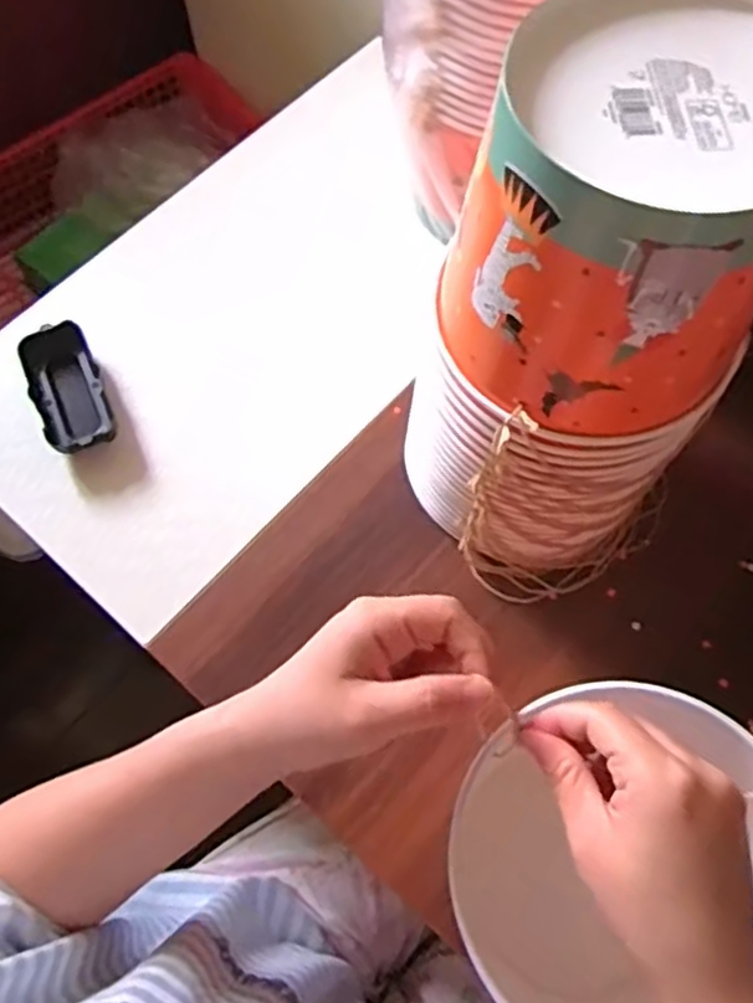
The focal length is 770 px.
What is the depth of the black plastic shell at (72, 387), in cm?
59.0
